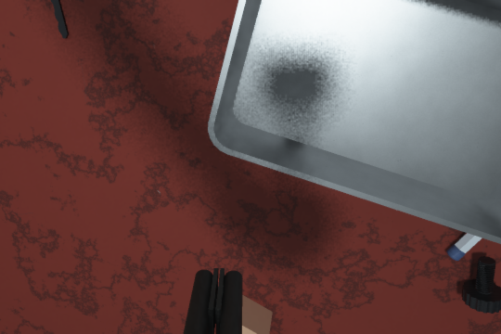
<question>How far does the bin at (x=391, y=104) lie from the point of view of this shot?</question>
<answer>10.9 in</answer>
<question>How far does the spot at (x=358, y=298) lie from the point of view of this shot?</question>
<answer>13.6 in</answer>
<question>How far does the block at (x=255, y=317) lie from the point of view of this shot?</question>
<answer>13.8 in</answer>
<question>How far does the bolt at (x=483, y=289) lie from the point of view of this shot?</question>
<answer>11.8 in</answer>
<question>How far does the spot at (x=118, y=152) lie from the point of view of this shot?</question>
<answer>13.2 in</answer>
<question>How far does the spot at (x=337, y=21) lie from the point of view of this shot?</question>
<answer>10.4 in</answer>
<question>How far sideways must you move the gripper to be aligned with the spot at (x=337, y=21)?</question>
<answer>right 2.9 in</answer>
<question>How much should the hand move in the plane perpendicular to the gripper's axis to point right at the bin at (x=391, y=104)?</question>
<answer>right 4.6 in and up 1.8 in</answer>
